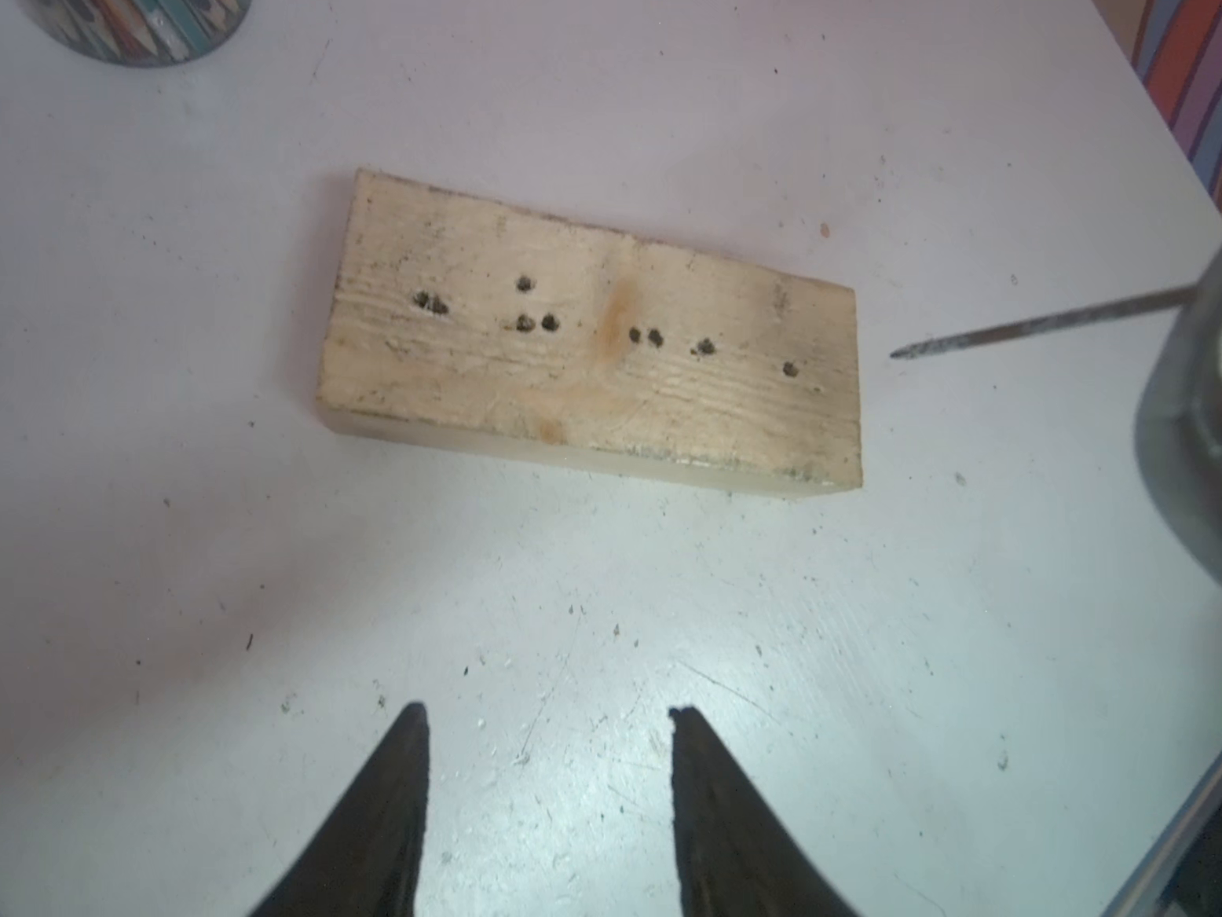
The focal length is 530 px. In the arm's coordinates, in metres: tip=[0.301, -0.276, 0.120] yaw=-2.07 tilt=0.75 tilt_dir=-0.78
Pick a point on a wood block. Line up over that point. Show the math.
Wood block: pixel (587, 341)
Going straight down, the gripper lands at: (472, 655)
Gap right in the picture ≈ 0.032 m
Gap up in the picture ≈ 0.102 m
Picture right, in the arm's axes = (cos(yaw), sin(yaw)) = (cos(-2.07), sin(-2.07)) = (-0.479, -0.878)
Picture up, in the arm's axes = (-sin(yaw), cos(yaw)) = (0.878, -0.479)
Move = gap right × picture right + gap up × picture up = 0.032 × (-0.479, -0.878) + 0.102 × (0.878, -0.479) = (0.074, -0.077) m
Target = tip + move = (0.301, -0.276) + (0.074, -0.077) = (0.375, -0.353) m
Length of the move = √(0.074² + (-0.077)²) = 0.107 m
Already lined up (within 0.02 m)? 0.107 ≥ 0.02, so no
